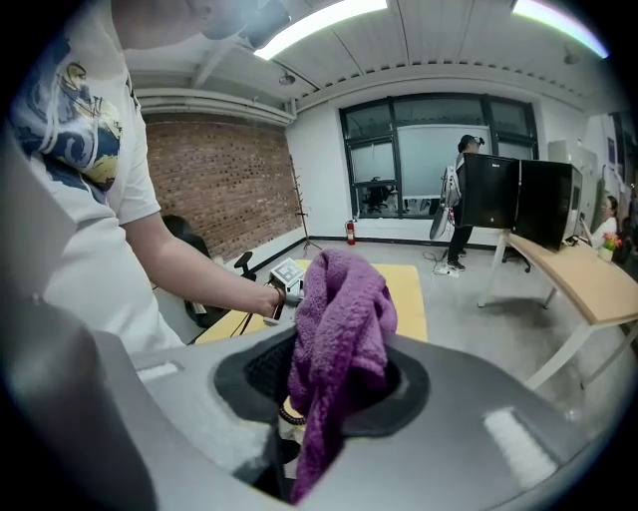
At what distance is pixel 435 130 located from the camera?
164.2 centimetres

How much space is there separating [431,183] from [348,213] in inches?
58.56

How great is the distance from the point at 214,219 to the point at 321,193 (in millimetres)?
1821

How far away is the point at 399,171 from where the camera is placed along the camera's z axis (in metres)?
2.14

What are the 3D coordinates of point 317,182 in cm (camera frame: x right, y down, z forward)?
(-12.2, -131.3, 262.8)

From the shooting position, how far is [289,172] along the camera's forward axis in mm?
2707

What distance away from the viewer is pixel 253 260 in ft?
7.28

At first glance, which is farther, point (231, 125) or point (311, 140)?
point (311, 140)

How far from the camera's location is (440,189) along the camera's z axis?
1.98 m

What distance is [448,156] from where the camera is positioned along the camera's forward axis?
1712mm

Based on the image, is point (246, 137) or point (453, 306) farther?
point (246, 137)

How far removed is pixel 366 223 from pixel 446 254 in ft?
4.43

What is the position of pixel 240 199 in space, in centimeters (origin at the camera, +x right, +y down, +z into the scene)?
(-118.4, -77.5, 192.8)

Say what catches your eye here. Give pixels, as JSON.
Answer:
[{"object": "purple cloth", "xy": [339, 313]}]

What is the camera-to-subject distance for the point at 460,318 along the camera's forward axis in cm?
91.5

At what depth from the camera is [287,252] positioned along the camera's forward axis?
9.198 ft

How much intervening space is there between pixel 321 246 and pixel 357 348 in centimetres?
272.5

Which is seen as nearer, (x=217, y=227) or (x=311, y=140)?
(x=217, y=227)
